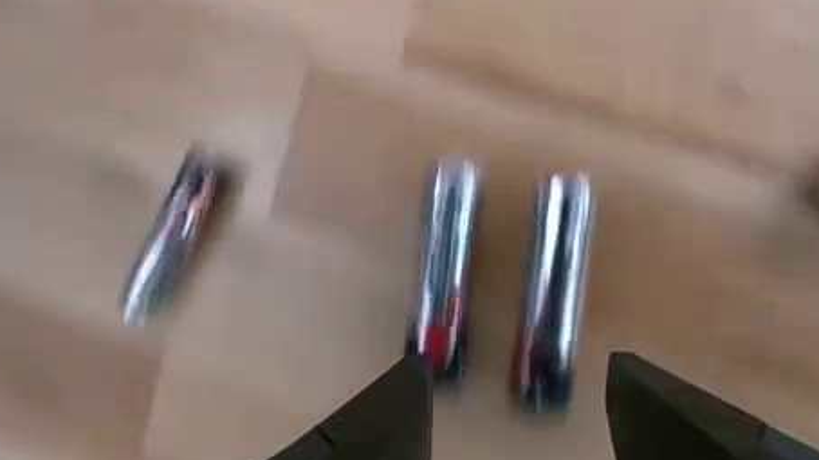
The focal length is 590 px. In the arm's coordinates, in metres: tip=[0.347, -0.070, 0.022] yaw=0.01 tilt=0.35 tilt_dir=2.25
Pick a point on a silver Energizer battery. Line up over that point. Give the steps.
Silver Energizer battery: pixel (547, 327)
Where the gripper would land: (536, 350)
Gap right in the image ≈ 0.002 m
Gap up in the image ≈ 0.006 m
Image right, in the arm's axes = (cos(yaw), sin(yaw)) = (cos(0.01), sin(0.01)) = (1.000, 0.010)
Image up, in the arm's axes = (-sin(yaw), cos(yaw)) = (-0.010, 1.000)
Move = gap right × image right + gap up × image up = 0.002 × (1.000, 0.010) + 0.006 × (-0.010, 1.000) = (0.002, 0.006) m
New position = tip + move = (0.347, -0.070) + (0.002, 0.006) = (0.349, -0.064) m
Distance to move = √(0.002² + 0.006²) = 0.006 m
Lined up already (within 0.02 m)? 0.006 < 0.02, so yes
